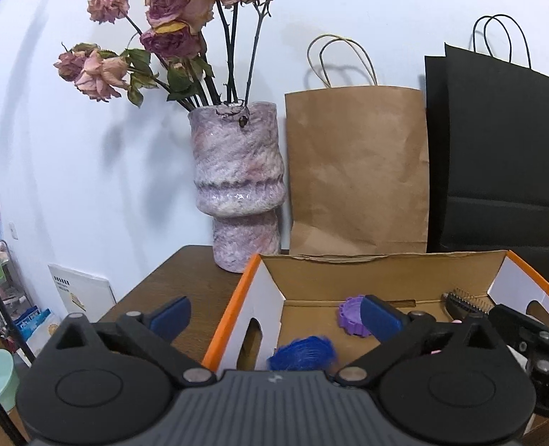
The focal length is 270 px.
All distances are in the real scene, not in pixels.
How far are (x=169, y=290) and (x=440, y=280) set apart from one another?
14.39 inches

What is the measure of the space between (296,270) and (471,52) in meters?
0.369

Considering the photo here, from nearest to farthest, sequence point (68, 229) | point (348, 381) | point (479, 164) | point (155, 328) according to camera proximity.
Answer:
point (348, 381) < point (155, 328) < point (479, 164) < point (68, 229)

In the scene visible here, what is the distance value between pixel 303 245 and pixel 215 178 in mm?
164

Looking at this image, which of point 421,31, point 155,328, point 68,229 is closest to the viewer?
point 155,328

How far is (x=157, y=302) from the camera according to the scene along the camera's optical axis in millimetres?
329

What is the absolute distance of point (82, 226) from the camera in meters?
0.635

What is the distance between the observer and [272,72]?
0.388 metres

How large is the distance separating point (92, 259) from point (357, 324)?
2.517 ft

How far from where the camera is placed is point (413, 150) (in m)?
0.319

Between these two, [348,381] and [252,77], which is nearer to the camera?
[348,381]

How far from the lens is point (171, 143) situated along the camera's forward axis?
478 mm

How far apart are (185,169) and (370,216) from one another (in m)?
0.347

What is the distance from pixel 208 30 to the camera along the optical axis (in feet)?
1.240

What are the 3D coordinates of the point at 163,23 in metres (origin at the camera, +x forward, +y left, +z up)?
(0.198, 0.114, 0.205)

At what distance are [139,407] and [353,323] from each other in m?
0.238

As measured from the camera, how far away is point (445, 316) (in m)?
0.256

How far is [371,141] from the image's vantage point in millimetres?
332

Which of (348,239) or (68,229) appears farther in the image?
(68,229)

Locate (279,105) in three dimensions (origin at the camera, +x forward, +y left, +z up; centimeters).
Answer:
(40.3, -0.8, 19.1)

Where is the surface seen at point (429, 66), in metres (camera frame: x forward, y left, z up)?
(0.292, -0.225, 0.233)

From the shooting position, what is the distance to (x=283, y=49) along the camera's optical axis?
369 millimetres

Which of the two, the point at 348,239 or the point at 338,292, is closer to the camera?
the point at 338,292
